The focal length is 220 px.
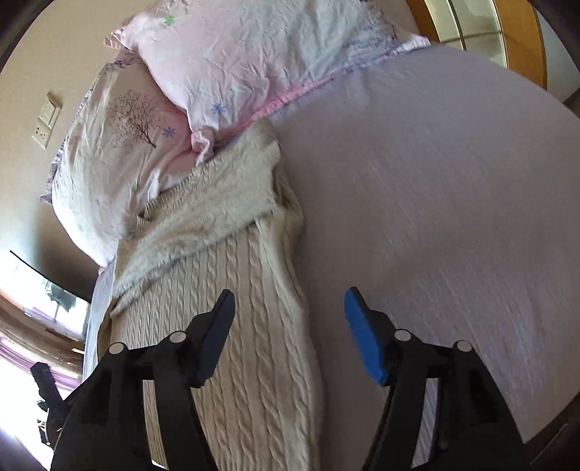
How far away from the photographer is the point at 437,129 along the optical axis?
0.16 meters

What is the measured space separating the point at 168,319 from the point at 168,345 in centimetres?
20.3

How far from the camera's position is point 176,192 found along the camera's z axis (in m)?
0.40

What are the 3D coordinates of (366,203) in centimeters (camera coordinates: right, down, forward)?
(6.1, -2.6, 16.9)

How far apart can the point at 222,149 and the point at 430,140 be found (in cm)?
35.2

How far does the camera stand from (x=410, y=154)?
0.16 metres

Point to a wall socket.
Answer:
[45, 123]

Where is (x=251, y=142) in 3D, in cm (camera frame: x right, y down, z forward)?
(-5.3, -13.0, 29.1)

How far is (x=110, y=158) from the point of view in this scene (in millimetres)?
325

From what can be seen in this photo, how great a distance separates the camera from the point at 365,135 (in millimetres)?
203

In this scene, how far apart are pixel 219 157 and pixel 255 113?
0.341 feet

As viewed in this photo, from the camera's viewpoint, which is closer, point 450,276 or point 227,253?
point 450,276

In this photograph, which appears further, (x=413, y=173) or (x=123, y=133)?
(x=123, y=133)

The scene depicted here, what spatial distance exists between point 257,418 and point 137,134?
470 mm

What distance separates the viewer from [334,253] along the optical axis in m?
0.17

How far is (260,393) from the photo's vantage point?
133mm

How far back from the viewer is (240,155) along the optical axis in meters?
0.30

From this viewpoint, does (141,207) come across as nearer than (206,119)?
No
